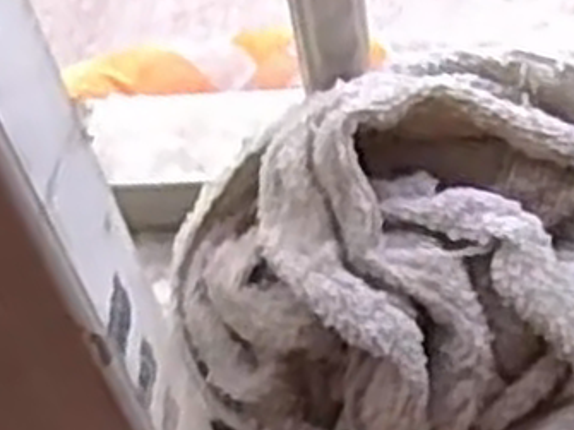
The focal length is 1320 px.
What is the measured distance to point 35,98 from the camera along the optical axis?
0.694ft

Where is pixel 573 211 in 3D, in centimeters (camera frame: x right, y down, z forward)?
(7.9, -0.1, 36.2)

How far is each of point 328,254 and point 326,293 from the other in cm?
1.2

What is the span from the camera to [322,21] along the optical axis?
371 millimetres

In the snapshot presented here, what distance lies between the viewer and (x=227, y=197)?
37.4 cm

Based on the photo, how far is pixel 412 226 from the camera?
0.342 meters

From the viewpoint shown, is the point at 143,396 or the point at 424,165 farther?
the point at 424,165

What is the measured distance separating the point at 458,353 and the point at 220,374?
0.228 feet

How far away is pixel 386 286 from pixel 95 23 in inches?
58.05

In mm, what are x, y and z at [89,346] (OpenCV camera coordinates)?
(-35, 24, 245)

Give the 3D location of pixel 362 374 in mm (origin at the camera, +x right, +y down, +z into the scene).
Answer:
(20, 41, 342)

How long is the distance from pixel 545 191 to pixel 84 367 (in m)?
0.157

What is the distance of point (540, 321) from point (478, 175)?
0.179 feet

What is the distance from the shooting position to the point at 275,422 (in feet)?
1.161

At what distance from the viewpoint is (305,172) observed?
0.347m

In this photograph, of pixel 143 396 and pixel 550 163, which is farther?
pixel 550 163

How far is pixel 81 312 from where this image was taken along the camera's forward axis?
0.778 feet

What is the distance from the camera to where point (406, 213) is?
1.118 ft

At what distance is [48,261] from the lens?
0.223m

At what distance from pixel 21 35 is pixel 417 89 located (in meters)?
0.155
